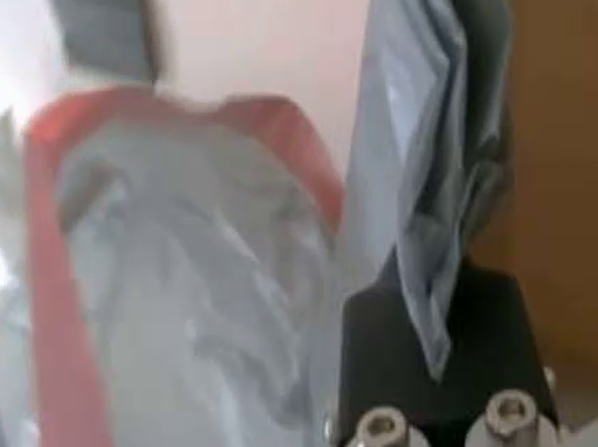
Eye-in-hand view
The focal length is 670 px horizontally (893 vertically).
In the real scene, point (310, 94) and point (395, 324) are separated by 518 mm, point to point.
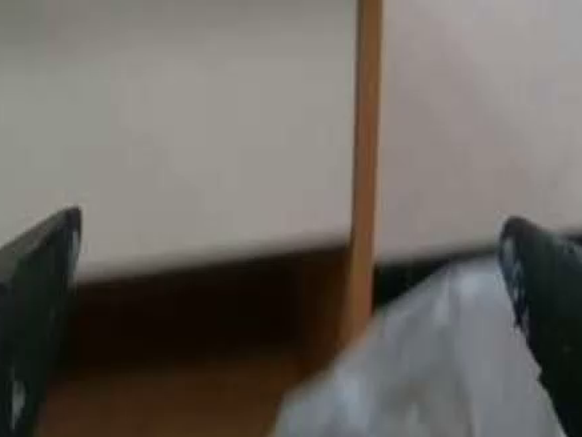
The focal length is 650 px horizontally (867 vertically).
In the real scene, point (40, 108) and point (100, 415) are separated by 330 mm, point to point.
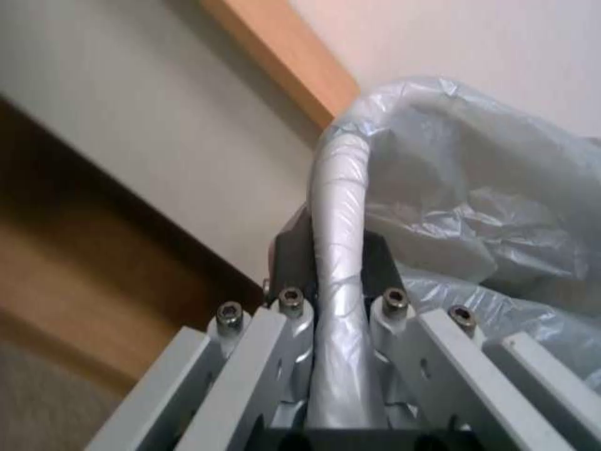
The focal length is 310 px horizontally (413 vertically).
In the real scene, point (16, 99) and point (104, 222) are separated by 282 mm, point to point.
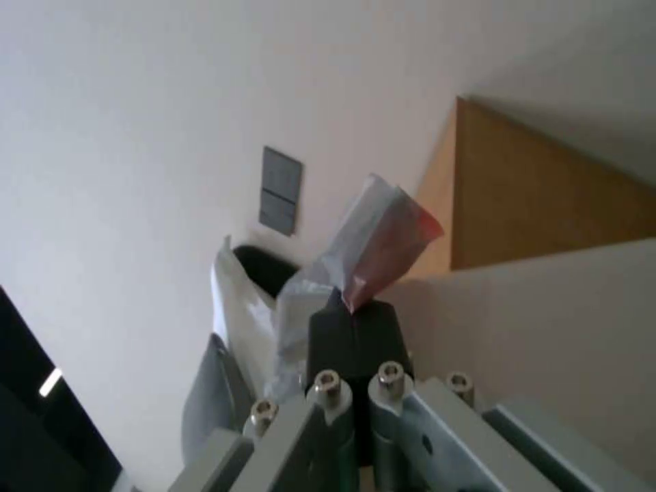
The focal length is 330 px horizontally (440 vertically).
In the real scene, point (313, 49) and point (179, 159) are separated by 429 mm, point to point.
